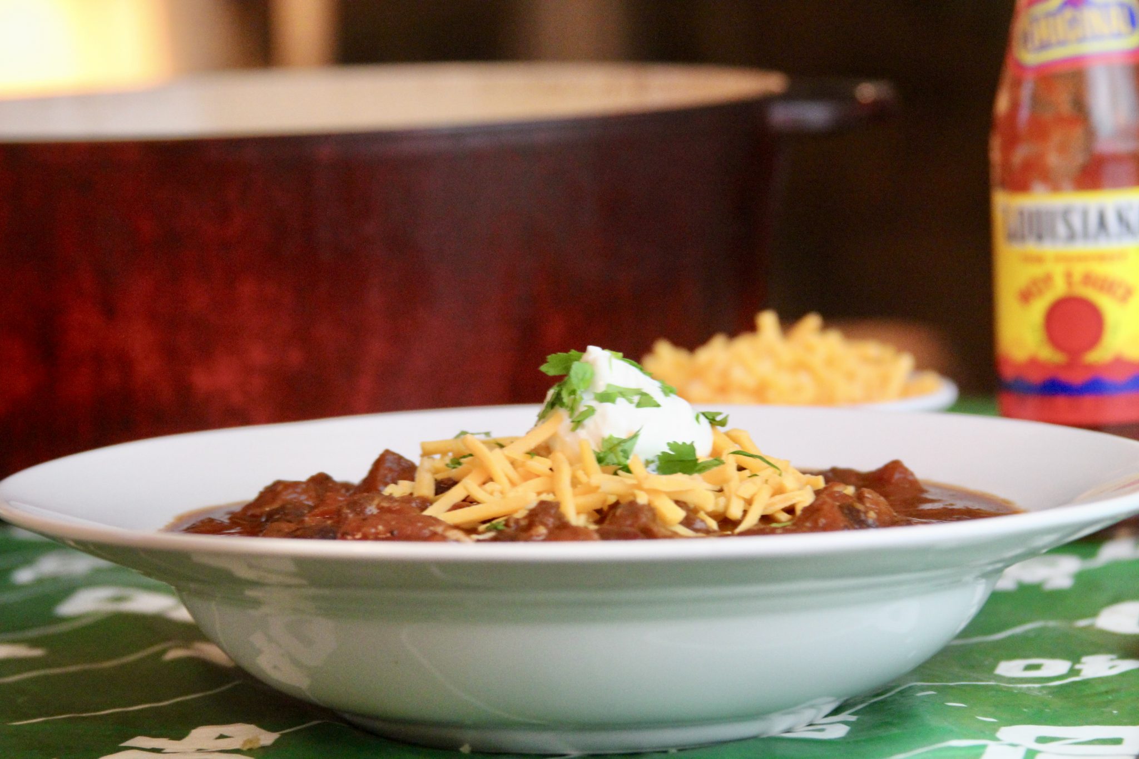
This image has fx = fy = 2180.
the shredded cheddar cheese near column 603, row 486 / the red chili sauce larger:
red chili sauce
